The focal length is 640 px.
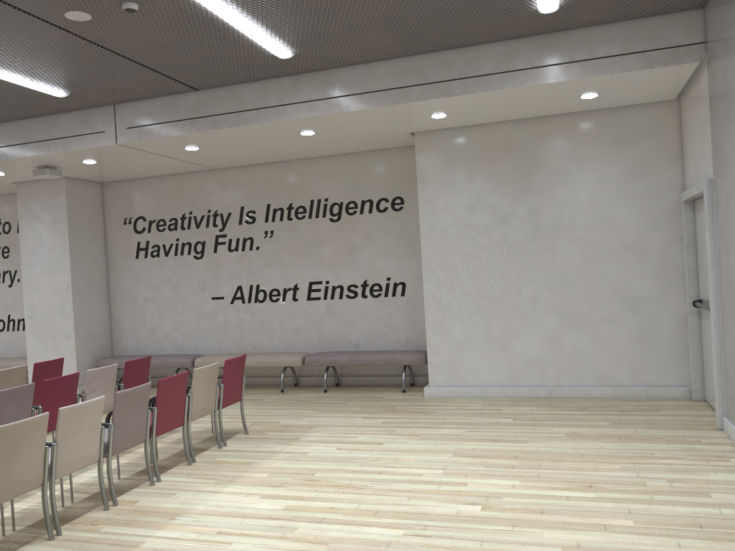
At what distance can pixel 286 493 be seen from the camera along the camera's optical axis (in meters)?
5.03

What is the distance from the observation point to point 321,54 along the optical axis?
262 inches

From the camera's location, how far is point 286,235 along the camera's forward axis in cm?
995

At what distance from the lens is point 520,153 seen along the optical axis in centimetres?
802

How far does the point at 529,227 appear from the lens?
26.3 feet

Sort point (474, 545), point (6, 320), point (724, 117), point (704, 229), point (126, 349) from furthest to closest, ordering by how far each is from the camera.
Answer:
point (6, 320) → point (126, 349) → point (704, 229) → point (724, 117) → point (474, 545)

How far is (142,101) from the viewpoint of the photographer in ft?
25.9

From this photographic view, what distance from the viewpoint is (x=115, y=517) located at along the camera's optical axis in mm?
4722

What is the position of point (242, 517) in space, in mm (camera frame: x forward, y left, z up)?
(4576, 900, -1737)

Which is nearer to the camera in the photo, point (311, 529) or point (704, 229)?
point (311, 529)

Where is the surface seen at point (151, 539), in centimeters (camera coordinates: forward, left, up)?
(429, 145, -177)

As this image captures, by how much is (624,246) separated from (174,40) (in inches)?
217

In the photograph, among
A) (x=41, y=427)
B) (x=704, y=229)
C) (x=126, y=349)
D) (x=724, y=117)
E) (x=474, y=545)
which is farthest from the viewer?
(x=126, y=349)

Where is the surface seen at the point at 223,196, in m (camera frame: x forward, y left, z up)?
(10.27, 2.32, 1.28)

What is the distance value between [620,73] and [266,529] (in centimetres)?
523

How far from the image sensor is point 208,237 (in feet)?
34.0

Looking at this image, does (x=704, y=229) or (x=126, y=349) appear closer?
(x=704, y=229)

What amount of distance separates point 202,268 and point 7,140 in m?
3.31

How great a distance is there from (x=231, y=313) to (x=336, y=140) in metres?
3.47

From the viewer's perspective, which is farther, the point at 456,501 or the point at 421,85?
the point at 421,85

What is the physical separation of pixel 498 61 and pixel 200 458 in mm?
4984

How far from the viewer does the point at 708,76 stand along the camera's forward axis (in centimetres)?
595

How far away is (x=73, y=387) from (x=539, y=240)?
5.54m
